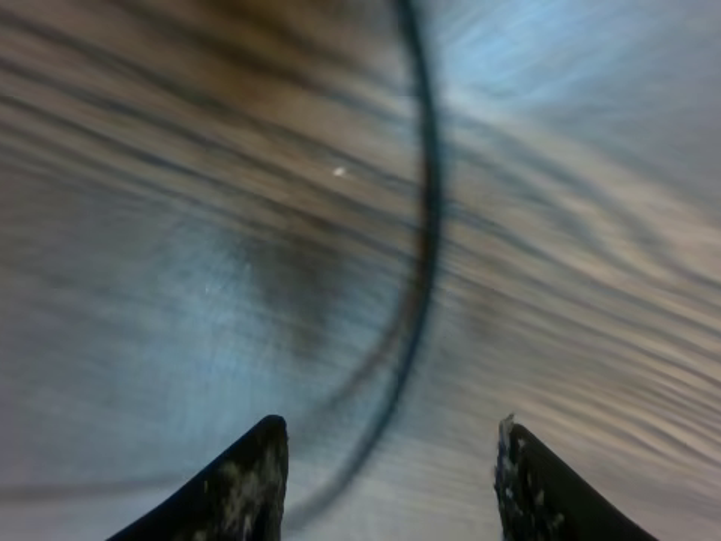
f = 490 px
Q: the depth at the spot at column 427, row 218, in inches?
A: 3.7 in
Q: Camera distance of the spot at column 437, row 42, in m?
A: 0.080 m
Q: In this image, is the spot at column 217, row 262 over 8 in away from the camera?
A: No
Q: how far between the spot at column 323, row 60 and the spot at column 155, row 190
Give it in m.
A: 0.038 m
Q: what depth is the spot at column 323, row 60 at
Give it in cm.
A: 8.1 cm
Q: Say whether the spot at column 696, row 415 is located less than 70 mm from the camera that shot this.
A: No
